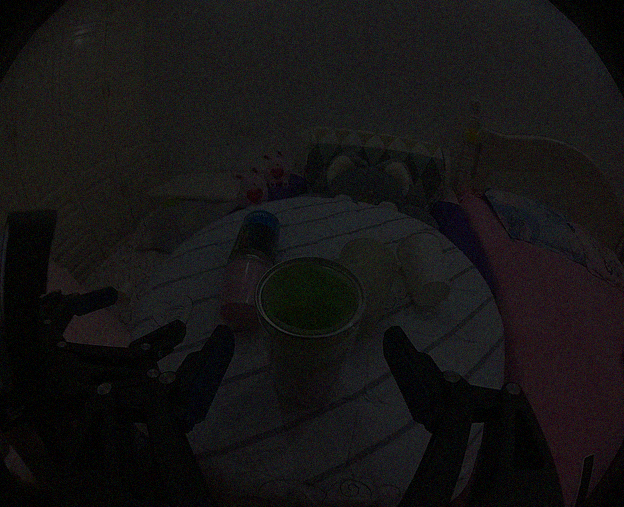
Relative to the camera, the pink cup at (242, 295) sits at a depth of 25 centimetres.
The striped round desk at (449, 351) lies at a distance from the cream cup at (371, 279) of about 13 centimetres.
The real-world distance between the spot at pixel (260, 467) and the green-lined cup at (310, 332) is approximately 15 centimetres.
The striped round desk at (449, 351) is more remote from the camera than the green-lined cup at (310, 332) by 11 centimetres.
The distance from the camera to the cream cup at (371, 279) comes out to 25 centimetres.
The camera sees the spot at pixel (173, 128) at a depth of 139 centimetres.
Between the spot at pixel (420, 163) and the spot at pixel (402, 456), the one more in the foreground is the spot at pixel (402, 456).
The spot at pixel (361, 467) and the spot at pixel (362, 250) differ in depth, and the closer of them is the spot at pixel (361, 467).
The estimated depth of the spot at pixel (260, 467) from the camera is 15 centimetres.
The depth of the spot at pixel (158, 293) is 31 centimetres.
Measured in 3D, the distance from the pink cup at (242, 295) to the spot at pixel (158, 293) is 17 centimetres.
